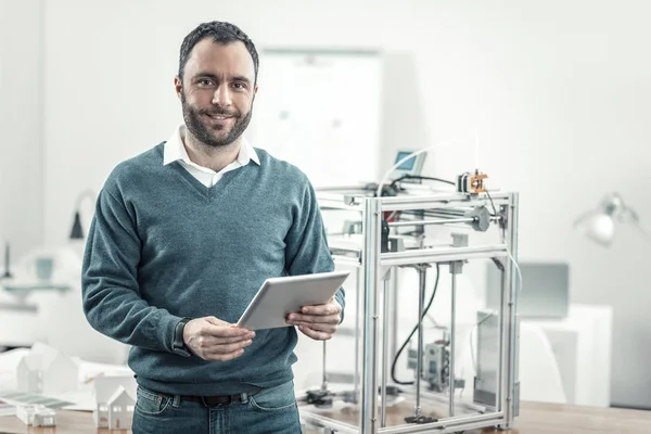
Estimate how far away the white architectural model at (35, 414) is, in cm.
259.4
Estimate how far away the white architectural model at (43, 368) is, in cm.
296.5
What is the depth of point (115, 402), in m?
2.580
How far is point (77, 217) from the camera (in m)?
4.785
